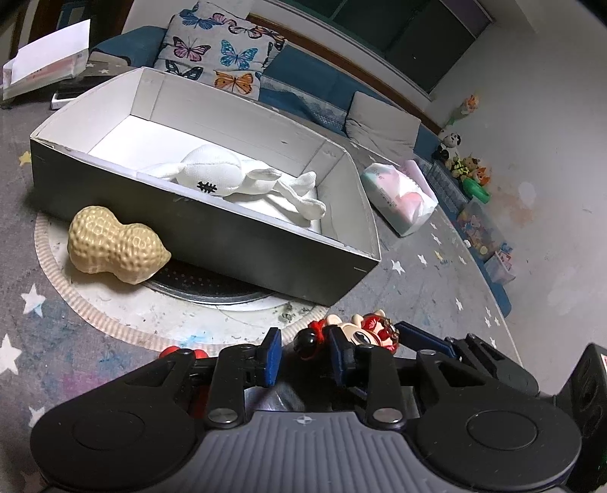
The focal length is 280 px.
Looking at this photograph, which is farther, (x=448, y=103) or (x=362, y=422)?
(x=448, y=103)

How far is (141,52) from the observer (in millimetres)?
817

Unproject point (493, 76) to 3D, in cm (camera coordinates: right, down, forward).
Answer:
(182.5, -184.7, 179.9)

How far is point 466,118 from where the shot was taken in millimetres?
2123

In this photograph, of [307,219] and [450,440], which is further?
[307,219]

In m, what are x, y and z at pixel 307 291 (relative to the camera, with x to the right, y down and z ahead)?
(0.001, 0.022, 0.239)

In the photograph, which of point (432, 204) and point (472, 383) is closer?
point (472, 383)

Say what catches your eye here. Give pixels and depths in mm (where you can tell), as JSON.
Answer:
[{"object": "red ball toy", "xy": [200, 354]}, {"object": "round mat", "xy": [152, 315], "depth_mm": 171}, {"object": "tissue pack", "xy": [402, 197], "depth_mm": 413}, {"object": "tan peanut toy", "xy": [114, 243], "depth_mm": 144}, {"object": "butterfly cushion", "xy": [224, 49], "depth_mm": 1127}, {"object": "white cloth doll", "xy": [228, 175], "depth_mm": 233}]

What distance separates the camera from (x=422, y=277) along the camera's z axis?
397mm

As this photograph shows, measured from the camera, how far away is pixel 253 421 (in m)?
0.059

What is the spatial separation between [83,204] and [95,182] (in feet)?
0.093

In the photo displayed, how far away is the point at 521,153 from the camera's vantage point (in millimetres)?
1660

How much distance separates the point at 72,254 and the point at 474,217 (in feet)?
7.055

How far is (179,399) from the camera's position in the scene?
69 millimetres

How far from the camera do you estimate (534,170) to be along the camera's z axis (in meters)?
1.565

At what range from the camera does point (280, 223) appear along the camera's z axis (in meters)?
0.180

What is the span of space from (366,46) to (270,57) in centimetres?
132.9

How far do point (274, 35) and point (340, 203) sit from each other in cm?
159.0
